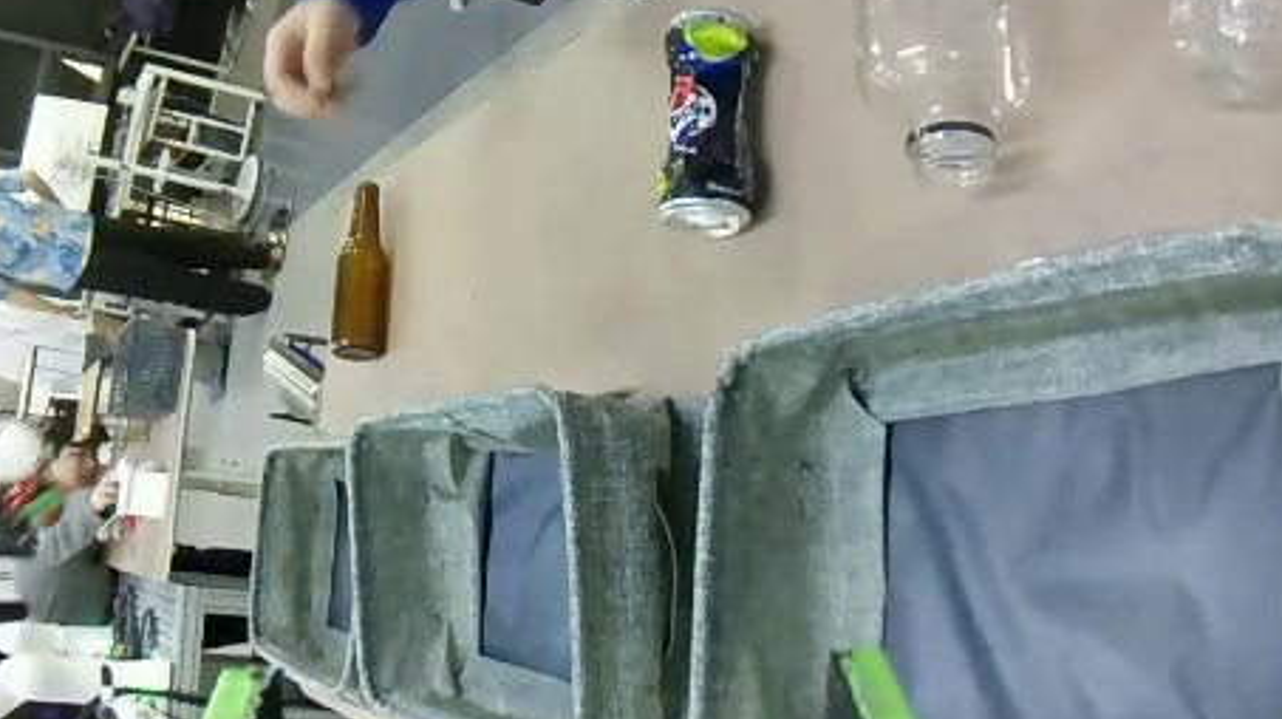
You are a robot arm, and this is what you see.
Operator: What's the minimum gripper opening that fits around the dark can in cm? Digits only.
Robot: 4.6
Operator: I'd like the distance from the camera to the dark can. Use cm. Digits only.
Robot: 56.0
